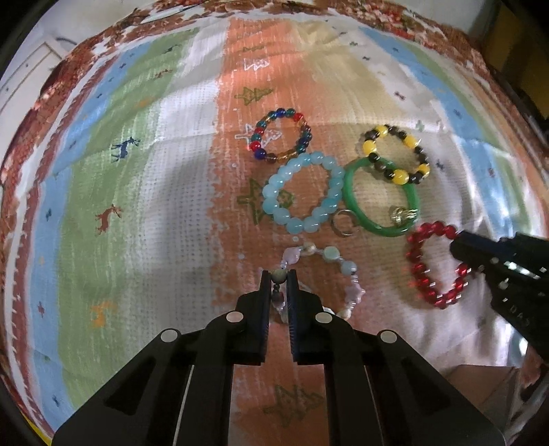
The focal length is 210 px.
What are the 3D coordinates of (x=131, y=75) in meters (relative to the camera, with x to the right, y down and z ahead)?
(-0.249, -0.256, 0.222)

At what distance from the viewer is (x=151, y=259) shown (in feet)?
0.430

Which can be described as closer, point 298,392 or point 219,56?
point 298,392

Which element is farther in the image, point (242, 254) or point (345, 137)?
point (345, 137)

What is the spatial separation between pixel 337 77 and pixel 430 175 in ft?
0.543

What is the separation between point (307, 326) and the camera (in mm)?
75

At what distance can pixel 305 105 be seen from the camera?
0.191 meters

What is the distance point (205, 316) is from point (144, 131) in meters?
0.192

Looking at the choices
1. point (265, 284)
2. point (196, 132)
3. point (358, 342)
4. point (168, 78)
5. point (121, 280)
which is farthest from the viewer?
point (168, 78)

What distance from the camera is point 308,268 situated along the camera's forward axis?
0.138 m

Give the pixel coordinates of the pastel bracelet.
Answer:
(322,274)

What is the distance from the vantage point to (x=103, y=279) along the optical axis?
0.402 ft

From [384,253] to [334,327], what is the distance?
9.5cm

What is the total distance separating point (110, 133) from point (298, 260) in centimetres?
25.4

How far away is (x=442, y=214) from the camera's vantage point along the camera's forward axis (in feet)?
0.511

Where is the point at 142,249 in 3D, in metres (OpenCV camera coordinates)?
(-0.101, 0.017, 0.133)

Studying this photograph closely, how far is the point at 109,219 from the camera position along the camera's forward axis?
5.49 inches

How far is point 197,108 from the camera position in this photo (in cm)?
18.6
